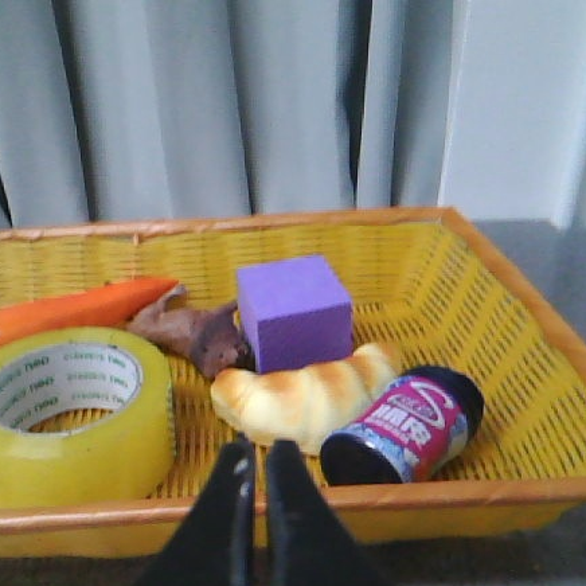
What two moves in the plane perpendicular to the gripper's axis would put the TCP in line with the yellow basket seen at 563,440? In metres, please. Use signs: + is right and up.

[0.147, -0.096]

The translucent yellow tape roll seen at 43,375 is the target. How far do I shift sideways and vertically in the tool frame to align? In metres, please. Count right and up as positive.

[-0.117, -0.097]

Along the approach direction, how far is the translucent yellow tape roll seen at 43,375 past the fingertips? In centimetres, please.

24.3

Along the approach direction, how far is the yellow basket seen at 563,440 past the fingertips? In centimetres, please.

16.8

